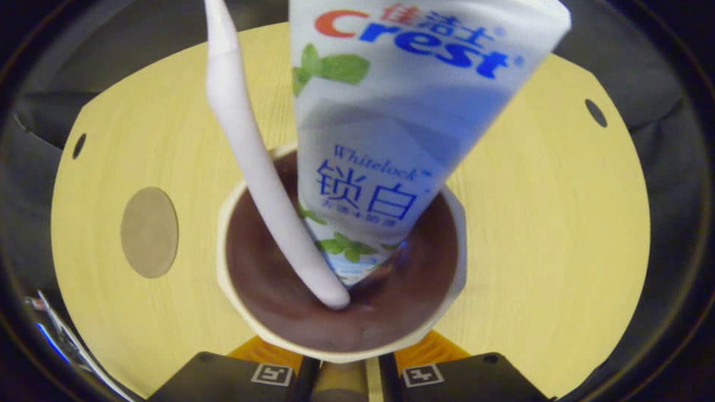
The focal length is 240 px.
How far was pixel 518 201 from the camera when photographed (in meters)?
0.167

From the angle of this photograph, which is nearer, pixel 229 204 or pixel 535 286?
pixel 229 204

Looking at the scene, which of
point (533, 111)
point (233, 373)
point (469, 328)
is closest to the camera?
point (233, 373)

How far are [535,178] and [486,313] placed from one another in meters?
0.135

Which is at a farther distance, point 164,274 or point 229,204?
point 164,274

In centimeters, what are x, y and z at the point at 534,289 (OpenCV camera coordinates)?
(14.7, 7.7, 14.9)

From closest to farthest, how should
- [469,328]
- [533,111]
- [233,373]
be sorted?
[233,373]
[469,328]
[533,111]

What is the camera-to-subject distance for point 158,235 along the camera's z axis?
152mm

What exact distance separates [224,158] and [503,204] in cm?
22.0

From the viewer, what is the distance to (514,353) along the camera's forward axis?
132mm

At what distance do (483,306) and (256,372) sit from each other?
0.157 meters

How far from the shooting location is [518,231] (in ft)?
0.528

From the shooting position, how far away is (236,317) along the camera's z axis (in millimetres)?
139

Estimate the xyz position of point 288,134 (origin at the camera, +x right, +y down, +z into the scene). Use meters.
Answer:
(-0.052, -0.059, 0.176)

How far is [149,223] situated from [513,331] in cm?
32.4

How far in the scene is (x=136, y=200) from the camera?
6.21 inches

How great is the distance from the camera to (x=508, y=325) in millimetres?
140

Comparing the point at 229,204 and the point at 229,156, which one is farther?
the point at 229,156

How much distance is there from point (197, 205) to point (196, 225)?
0.058 feet

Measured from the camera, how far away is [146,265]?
145mm

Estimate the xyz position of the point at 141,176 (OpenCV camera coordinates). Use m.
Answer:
(-0.205, -0.034, 0.164)

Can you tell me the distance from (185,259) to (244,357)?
0.397ft

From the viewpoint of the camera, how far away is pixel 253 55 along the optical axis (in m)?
0.204
